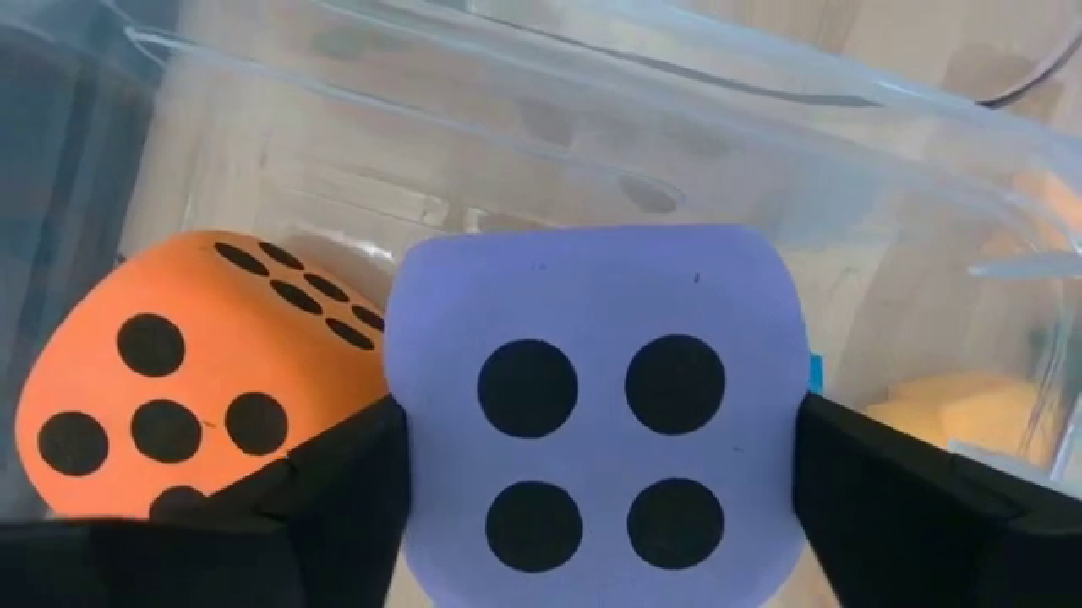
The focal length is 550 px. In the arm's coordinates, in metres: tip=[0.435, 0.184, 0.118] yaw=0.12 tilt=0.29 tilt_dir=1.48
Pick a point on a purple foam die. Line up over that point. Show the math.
Purple foam die: pixel (590, 443)
Spot straight below the gripper: (595, 405)
Offset right in the picture: about -0.003 m
Offset up in the picture: about -0.003 m
Picture right, in the arm's axes = (cos(yaw), sin(yaw)) = (cos(0.12), sin(0.12)) = (0.993, 0.120)
Picture up, in the arm's axes = (-sin(yaw), cos(yaw)) = (-0.120, 0.993)
Move = offset right * picture right + offset up * picture up = -0.003 * (0.993, 0.120) + (-0.003) * (-0.120, 0.993) = (-0.003, -0.003) m
Target = tip + move = (0.435, 0.184) + (-0.003, -0.003) = (0.432, 0.181) m
Length of the move = sqrt((-0.003)^2 + (-0.003)^2) = 0.004 m
Already lined up (within 0.02 m)? 0.004 < 0.02, so yes
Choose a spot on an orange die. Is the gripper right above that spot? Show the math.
Orange die: pixel (186, 397)
Spot straight below the gripper: (595, 405)
Offset right in the picture: about -0.099 m
Offset up in the picture: about -0.004 m
Picture right, in the arm's axes = (cos(yaw), sin(yaw)) = (cos(0.12), sin(0.12)) = (0.993, 0.120)
Picture up, in the arm's axes = (-sin(yaw), cos(yaw)) = (-0.120, 0.993)
Move = offset right * picture right + offset up * picture up = -0.099 * (0.993, 0.120) + (-0.004) * (-0.120, 0.993) = (-0.098, -0.016) m
Target = tip + move = (0.435, 0.184) + (-0.098, -0.016) = (0.337, 0.168) m
Length of the move = sqrt((-0.098)^2 + (-0.016)^2) = 0.099 m
Lined up (within 0.02 m)? 0.099 >= 0.02, so no
